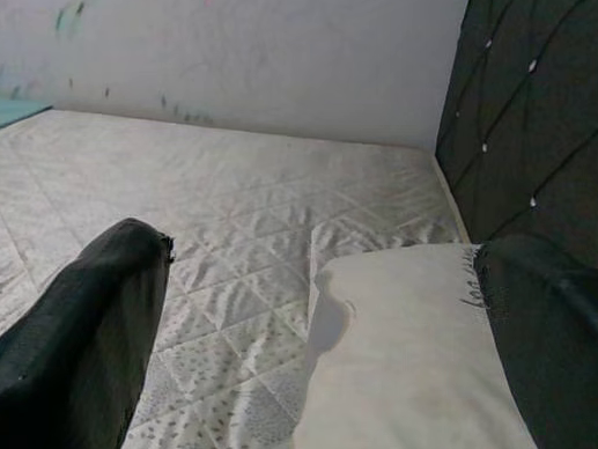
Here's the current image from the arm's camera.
Depth to point (465,108), please. Report lengths in millimetres. Number only.

1123

Which of point (308,212) and point (596,317) is at the front, depth-wise?

point (596,317)

Please give distance of point (357,151) from point (532,222). Report lengths in millimetres. Number only.

697

